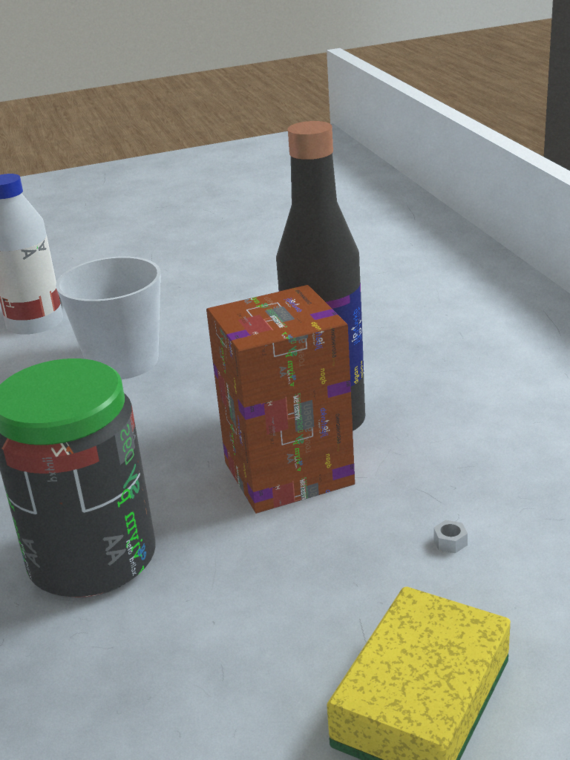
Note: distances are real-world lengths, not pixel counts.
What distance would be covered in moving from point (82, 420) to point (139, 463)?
2.61 inches

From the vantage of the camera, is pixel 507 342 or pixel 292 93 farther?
pixel 292 93

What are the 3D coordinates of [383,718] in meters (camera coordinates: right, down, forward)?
(0.049, 0.167, 0.502)

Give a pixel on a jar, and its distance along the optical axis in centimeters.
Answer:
(74, 477), 58.9 centimeters

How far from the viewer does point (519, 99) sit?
14.076 feet

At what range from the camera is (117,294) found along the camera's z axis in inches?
35.78

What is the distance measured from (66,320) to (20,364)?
3.39 inches

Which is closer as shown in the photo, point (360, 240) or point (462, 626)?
point (462, 626)

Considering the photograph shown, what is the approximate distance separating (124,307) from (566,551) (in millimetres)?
399

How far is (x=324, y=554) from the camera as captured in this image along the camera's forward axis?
25.97 inches

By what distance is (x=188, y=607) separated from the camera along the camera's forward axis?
62.6cm

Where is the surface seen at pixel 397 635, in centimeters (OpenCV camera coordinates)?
(6.1, 13.8, 54.9)

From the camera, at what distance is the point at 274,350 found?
0.65 metres

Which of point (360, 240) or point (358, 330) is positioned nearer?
point (358, 330)

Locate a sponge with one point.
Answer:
[419,680]

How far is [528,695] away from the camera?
54.8 cm

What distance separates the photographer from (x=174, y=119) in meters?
4.41

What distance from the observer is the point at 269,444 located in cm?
67.8

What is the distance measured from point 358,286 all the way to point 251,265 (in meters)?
0.35
